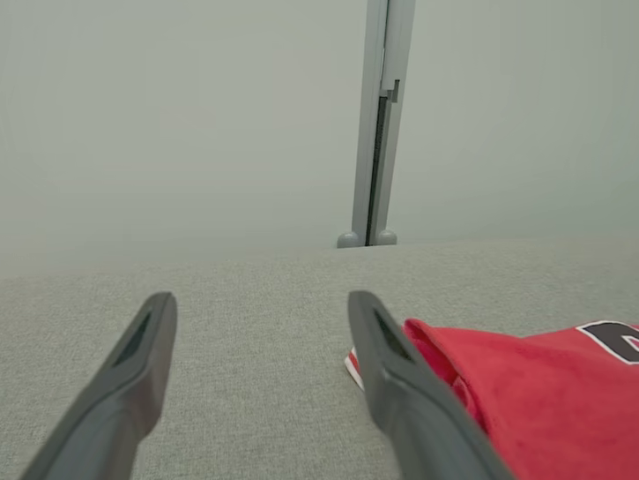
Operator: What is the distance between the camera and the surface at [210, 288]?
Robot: 40.3 centimetres
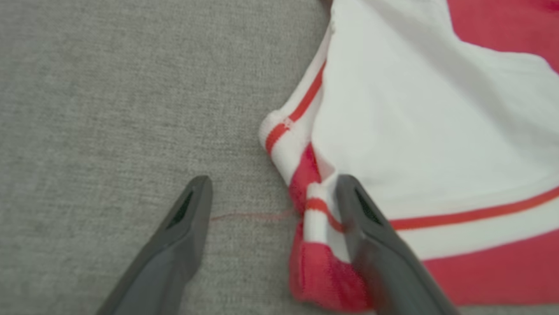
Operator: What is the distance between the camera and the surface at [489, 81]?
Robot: 13.7 centimetres
